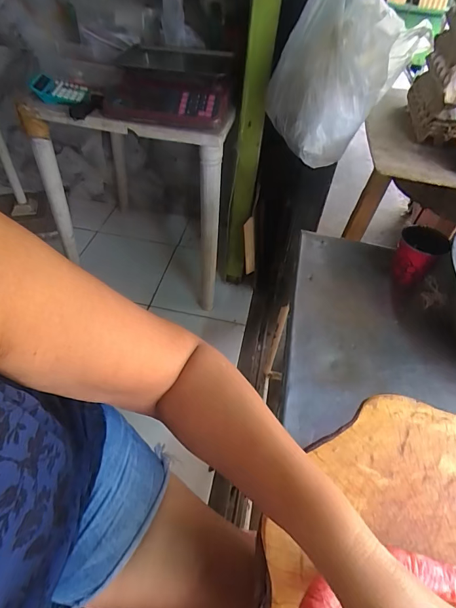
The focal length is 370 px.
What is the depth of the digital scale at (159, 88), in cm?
106.2
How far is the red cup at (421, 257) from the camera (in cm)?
66.7
